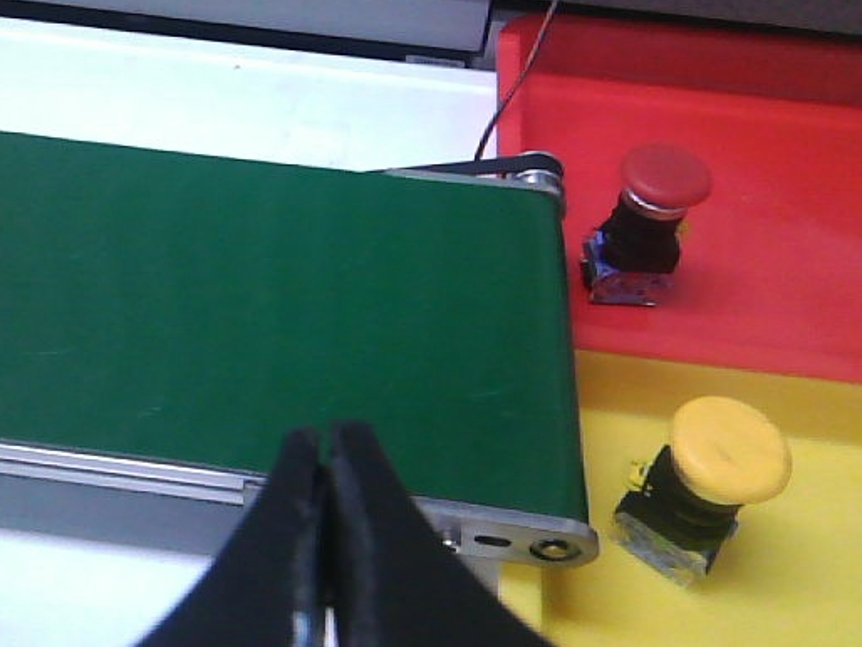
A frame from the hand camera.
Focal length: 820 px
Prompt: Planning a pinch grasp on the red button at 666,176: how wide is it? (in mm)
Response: The real width of the red button at 666,176 is roughly 35 mm.

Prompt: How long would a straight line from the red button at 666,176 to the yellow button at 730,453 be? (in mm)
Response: The segment joining the red button at 666,176 and the yellow button at 730,453 has a length of 131 mm.

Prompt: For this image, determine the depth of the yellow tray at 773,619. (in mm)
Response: Looking through the camera, the yellow tray at 773,619 is about 309 mm away.

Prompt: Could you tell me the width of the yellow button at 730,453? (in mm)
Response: The physical width of the yellow button at 730,453 comes out to 37 mm.

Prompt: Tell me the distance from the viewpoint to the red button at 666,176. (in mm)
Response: The camera sees the red button at 666,176 at a depth of 354 mm.

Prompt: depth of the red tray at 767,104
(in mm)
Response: Relative to the camera, the red tray at 767,104 sits at a depth of 512 mm.

